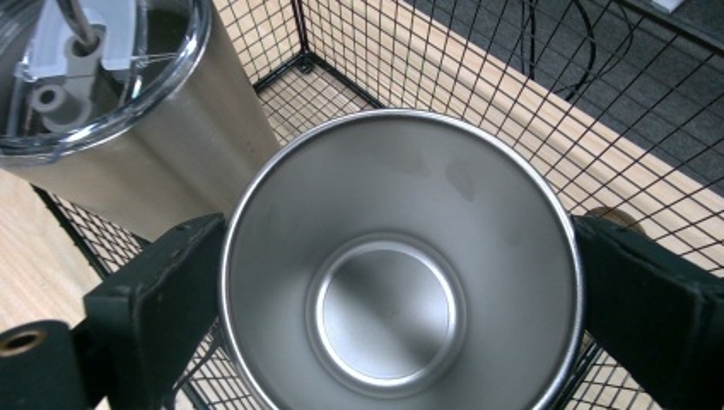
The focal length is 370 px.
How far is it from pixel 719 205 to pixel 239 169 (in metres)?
0.335

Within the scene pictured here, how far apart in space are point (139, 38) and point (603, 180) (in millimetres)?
305

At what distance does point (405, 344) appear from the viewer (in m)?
0.104

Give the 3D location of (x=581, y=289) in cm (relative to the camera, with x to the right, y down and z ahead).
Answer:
(4.9, 1.9, 8.2)

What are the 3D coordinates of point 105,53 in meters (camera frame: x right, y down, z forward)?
(-0.081, -0.048, 0.117)

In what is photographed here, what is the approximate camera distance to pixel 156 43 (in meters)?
0.119

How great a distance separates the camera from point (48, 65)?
0.381 feet

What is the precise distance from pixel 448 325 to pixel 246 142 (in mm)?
100

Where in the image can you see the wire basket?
[478,77]

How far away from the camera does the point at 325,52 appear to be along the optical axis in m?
0.333

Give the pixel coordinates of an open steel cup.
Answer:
(402, 263)

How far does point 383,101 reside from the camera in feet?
1.023

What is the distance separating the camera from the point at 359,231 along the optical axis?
0.363 ft

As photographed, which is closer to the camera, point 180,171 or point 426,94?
point 180,171

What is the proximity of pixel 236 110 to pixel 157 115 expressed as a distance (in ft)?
0.112

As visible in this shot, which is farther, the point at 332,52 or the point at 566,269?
the point at 332,52

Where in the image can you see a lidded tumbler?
(110, 103)

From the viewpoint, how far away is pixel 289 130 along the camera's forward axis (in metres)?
0.303

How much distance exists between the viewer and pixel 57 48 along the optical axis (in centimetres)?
11.8

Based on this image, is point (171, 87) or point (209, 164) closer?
point (171, 87)
